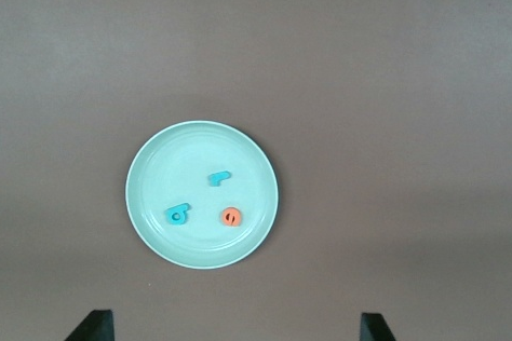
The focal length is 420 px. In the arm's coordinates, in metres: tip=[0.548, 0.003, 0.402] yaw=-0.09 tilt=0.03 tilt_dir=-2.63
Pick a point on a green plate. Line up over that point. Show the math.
Green plate: pixel (164, 185)
Going straight down, the gripper lands at: (264, 176)
Offset right in the image ≈ -0.135 m
Offset up in the image ≈ -0.012 m
Image right, in the arm's axes = (cos(yaw), sin(yaw)) = (cos(-0.09), sin(-0.09)) = (0.996, -0.090)
Image up, in the arm's axes = (-sin(yaw), cos(yaw)) = (0.090, 0.996)
Move = offset right × image right + offset up × image up = -0.135 × (0.996, -0.090) + (-0.012) × (0.090, 0.996) = (-0.136, 0.000) m
Goal = tip + move = (0.548, 0.003) + (-0.136, 0.000) = (0.412, 0.003) m
Distance to move = √((-0.136)² + 0.000²) = 0.136 m
Lined up already (within 0.02 m)? 0.136 ≥ 0.02, so no
